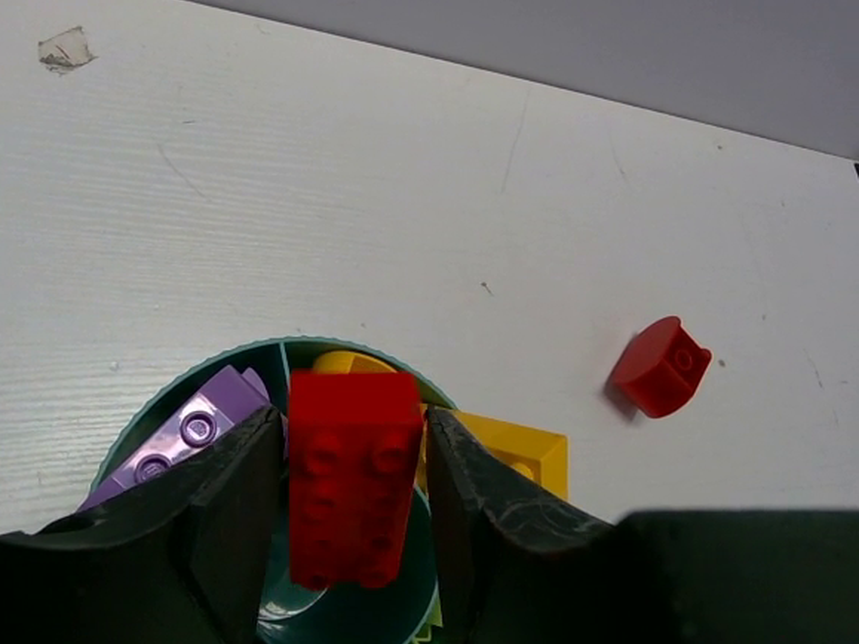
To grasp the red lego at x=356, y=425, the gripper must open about 1.2 inches.
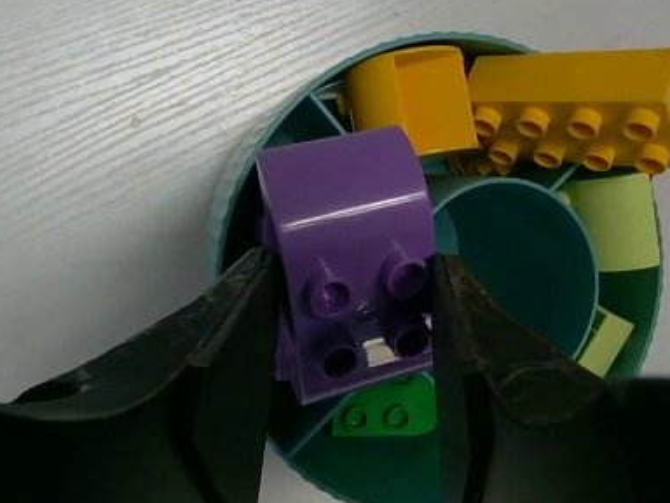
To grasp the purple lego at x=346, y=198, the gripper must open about 1.1 inches.
